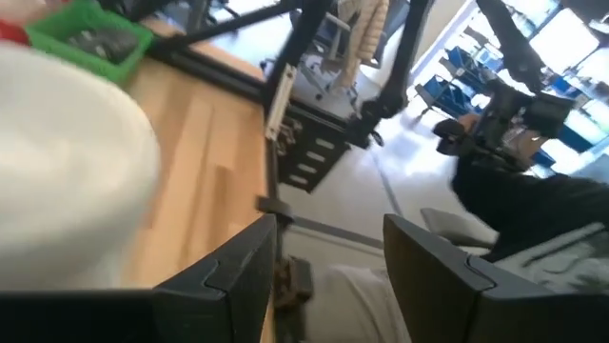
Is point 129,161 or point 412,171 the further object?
point 412,171

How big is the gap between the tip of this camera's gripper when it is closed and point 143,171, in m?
0.078

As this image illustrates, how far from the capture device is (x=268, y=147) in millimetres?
571

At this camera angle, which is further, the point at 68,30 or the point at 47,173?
the point at 68,30

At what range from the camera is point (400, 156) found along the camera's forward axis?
10.609 feet

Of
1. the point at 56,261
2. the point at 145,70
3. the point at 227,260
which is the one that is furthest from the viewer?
the point at 145,70

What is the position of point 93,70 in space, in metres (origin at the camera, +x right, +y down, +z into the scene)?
(-0.285, -0.140, 0.408)

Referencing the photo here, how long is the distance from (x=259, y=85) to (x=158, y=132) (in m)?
0.289

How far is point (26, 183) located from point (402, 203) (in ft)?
8.540

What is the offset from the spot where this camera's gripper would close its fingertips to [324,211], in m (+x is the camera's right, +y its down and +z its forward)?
(0.105, 0.209, 1.823)

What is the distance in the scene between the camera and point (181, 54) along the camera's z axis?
59.5 cm

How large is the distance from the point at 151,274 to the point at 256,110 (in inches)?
16.09

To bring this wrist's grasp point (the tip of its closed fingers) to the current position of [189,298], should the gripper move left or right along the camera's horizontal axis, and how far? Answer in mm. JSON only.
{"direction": "left", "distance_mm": 26}

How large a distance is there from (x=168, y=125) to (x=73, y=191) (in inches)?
15.83

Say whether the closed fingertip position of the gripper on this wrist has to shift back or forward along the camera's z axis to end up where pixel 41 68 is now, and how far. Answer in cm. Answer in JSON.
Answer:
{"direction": "forward", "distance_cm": 2.1}

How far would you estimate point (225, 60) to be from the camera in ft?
2.284

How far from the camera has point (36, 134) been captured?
108 mm

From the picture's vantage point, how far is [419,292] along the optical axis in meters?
0.080

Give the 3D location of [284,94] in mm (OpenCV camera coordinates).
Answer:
(-42, -156, 606)

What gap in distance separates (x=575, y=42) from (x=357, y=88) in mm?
3147

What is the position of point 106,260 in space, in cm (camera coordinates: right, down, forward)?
(-7.6, 3.2, 11.5)

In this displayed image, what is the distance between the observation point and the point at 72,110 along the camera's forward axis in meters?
0.123

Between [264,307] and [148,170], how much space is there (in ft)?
0.250

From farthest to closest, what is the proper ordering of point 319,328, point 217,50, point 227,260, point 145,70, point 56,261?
point 217,50 → point 145,70 → point 319,328 → point 56,261 → point 227,260

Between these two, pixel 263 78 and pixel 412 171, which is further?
pixel 412 171

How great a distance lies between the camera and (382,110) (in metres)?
0.704

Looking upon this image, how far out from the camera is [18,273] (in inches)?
3.55
